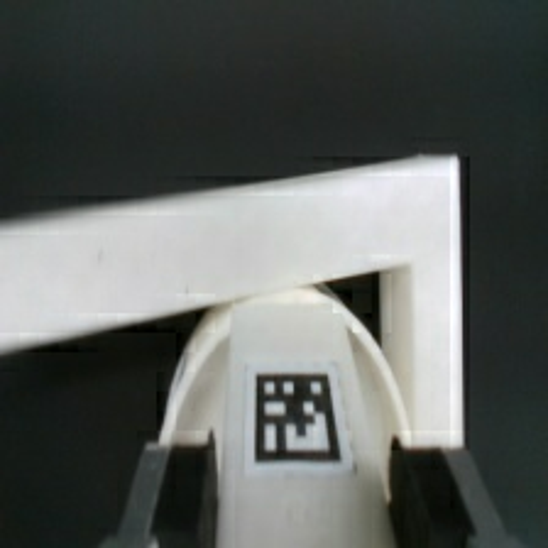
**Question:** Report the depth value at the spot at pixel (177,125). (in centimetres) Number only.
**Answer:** 15.4

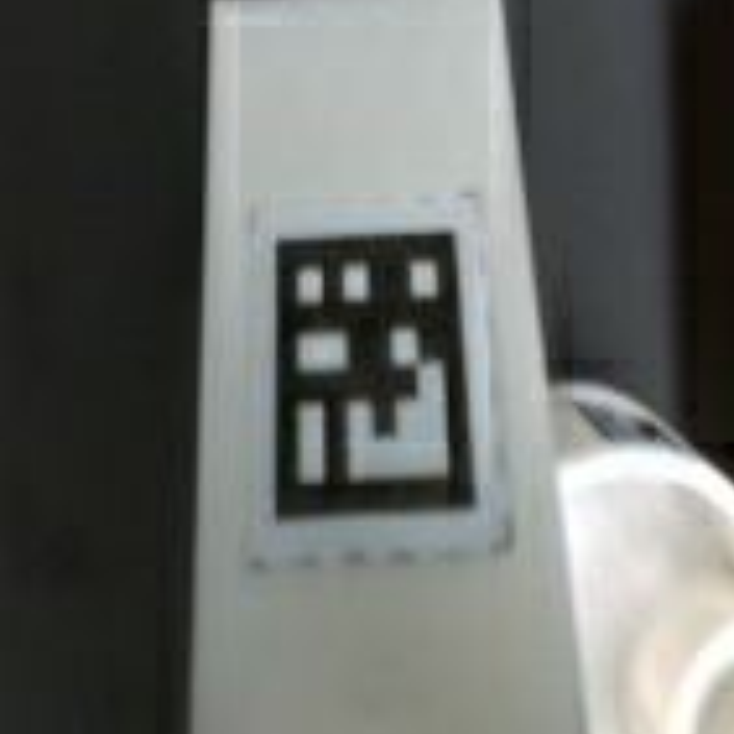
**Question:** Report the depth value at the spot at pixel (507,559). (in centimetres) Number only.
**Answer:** 7.7

